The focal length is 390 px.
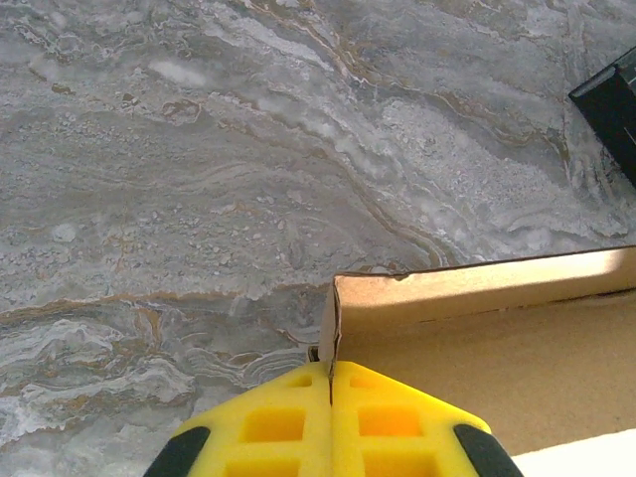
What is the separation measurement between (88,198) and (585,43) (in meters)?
0.43

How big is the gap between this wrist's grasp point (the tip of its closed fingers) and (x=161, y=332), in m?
0.14

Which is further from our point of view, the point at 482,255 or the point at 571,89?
the point at 571,89

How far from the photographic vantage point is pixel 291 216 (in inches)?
9.37

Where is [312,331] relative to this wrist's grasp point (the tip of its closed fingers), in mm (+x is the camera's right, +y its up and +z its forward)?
(-7, -18, 134)

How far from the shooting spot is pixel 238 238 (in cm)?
22.6

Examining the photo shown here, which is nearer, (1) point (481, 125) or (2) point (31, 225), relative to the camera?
(2) point (31, 225)

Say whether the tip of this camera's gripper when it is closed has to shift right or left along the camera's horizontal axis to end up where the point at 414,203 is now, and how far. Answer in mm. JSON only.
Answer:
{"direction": "right", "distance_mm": 61}

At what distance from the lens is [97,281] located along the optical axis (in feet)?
0.66

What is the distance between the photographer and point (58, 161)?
0.21 meters

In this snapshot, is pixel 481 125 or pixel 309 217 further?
pixel 481 125

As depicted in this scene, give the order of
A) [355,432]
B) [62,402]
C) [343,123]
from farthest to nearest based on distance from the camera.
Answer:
1. [343,123]
2. [62,402]
3. [355,432]

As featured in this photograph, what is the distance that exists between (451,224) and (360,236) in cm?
7.0

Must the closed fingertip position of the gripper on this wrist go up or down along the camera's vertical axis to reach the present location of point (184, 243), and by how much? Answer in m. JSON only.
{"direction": "up", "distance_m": 0.032}

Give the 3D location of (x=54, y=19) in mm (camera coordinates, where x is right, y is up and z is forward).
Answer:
(-155, 127, 223)

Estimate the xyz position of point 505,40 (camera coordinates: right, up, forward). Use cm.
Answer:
(15.4, 16.8, 32.7)

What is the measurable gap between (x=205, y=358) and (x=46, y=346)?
0.247 feet

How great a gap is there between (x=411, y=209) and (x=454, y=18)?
0.574ft

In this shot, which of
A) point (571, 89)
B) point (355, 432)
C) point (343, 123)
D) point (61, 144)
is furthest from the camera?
point (571, 89)

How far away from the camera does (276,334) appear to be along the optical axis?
220 millimetres

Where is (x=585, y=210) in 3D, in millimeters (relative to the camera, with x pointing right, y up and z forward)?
(211, 23, 309)

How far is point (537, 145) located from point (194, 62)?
0.863 feet

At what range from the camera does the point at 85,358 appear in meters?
0.19

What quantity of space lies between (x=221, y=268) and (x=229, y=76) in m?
0.12

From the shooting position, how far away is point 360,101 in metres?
0.27

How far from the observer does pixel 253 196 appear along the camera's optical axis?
234 millimetres

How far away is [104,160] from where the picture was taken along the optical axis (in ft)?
0.70
